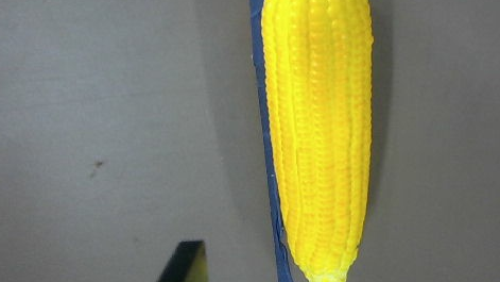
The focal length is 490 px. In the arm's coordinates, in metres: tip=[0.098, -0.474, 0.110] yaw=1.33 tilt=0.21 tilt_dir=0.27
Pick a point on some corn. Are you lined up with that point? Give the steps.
Corn: pixel (316, 135)
Where the gripper would land: (328, 160)
Gap right in the picture ≈ -0.005 m
Gap up in the picture ≈ 0.013 m
Picture right, in the arm's axes = (cos(yaw), sin(yaw)) = (cos(1.33), sin(1.33)) = (0.238, 0.971)
Picture up, in the arm's axes = (-sin(yaw), cos(yaw)) = (-0.971, 0.238)
Move = gap right × picture right + gap up × picture up = -0.005 × (0.238, 0.971) + 0.013 × (-0.971, 0.238) = (-0.014, -0.002) m
Goal = tip + move = (0.098, -0.474) + (-0.014, -0.002) = (0.084, -0.476) m
Distance to move = √((-0.014)² + (-0.002)²) = 0.014 m
Lined up (within 0.02 m)? 0.014 < 0.02, so yes
